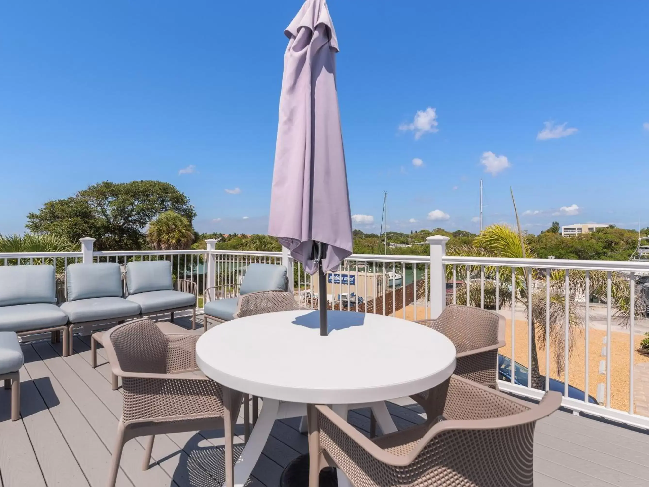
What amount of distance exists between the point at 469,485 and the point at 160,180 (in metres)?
36.2

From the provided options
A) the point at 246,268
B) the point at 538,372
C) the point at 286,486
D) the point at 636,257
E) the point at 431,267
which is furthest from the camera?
the point at 636,257

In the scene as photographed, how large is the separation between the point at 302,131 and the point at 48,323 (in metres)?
3.49

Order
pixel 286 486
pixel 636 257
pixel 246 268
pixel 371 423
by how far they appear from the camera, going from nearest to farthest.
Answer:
pixel 286 486
pixel 371 423
pixel 246 268
pixel 636 257

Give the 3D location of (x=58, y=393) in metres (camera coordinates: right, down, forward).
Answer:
(-2.19, 1.23, 2.69)

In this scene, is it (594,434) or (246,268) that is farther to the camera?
(246,268)

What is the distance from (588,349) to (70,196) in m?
35.4

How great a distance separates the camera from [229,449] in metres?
1.44

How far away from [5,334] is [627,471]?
438 centimetres

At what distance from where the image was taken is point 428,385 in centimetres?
125

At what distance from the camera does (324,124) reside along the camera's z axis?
166 centimetres

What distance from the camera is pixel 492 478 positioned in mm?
973

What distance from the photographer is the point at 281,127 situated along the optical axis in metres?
1.73

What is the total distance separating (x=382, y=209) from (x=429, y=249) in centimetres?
2075

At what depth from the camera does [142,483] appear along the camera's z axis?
1701 millimetres

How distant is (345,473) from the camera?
3.73 feet

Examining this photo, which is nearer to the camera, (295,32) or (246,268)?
(295,32)

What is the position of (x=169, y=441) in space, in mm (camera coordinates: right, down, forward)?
(-989, 1255, 2100)

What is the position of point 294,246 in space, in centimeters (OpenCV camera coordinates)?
(-16, 1, 181)

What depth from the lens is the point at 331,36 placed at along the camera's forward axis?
1750 millimetres

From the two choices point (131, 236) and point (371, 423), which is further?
point (131, 236)

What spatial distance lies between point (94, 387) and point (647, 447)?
13.3 ft

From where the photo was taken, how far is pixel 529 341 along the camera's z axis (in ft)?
8.58
